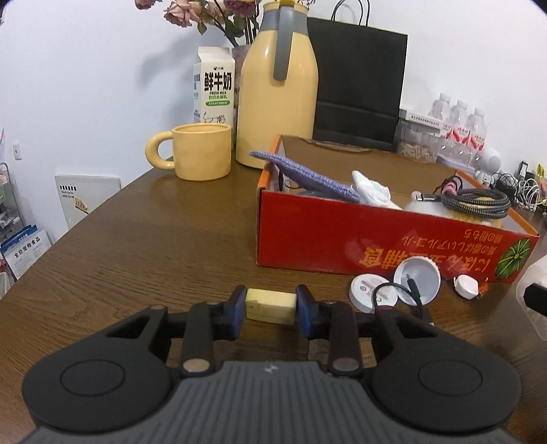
Given 40 cm, is the spot at (336,230) nearer the camera than that? Yes.
Need depth of the spot at (245,351) from the camera. [centimetres] Roughly is fine. 15 cm.
Camera-to-spot at (489,193) range? [centimetres] Roughly is fine. 21 cm.
From where this photo was taken, how far away is the spot at (267,167)? [centimetres] Roughly is fine. 22 cm.
What's the depth of the spot at (262,247) in this frame? [centimetres] Roughly is fine. 21 cm.
Need depth of the spot at (424,270) from the camera. [centimetres] Roughly is fine. 18 cm.
